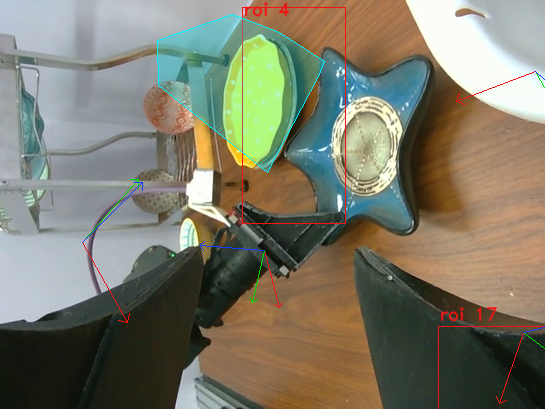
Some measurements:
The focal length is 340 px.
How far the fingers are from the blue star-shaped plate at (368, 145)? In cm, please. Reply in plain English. Straight-line range from the fingertips to the blue star-shaped plate at (368, 145): 22 cm.
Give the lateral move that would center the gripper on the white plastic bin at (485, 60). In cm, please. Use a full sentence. With respect to the gripper tips, the lateral displacement of the white plastic bin at (485, 60) is 8 cm right.
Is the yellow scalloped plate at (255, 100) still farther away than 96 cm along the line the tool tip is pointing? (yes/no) no
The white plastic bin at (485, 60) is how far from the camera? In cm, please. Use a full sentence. The estimated depth of the white plastic bin at (485, 60) from the camera is 13 cm.
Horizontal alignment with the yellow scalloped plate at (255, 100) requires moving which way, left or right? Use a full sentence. Relative to my fingers, the yellow scalloped plate at (255, 100) is on my left.
